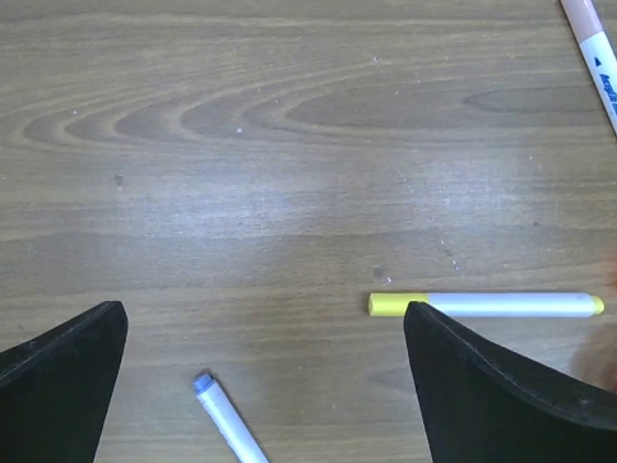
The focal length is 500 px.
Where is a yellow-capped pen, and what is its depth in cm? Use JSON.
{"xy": [486, 305], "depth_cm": 26.3}
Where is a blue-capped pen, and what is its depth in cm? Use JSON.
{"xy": [254, 462], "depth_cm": 26.7}
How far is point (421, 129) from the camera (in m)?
0.268
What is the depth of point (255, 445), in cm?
27.1
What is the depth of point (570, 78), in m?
0.265
